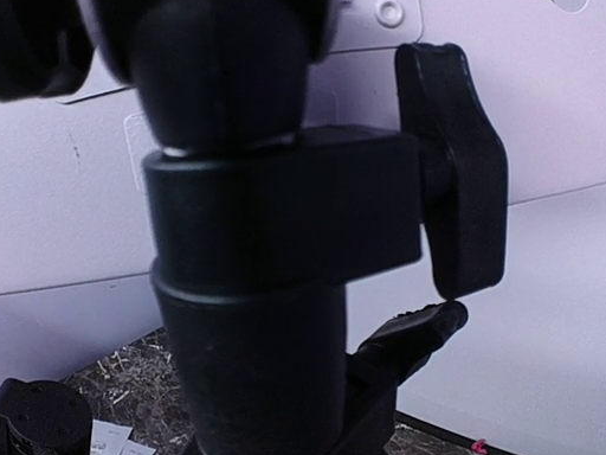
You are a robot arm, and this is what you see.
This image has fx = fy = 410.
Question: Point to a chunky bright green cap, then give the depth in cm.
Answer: No chunky bright green cap in view, so I can't say.

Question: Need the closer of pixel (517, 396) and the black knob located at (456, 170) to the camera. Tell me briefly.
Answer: The black knob located at (456, 170) is closest.

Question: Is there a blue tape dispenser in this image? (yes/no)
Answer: No

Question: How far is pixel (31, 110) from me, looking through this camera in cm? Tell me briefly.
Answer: Estimated at 7.3 cm.

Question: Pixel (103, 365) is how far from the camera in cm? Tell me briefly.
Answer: Maybe 70.2 cm.

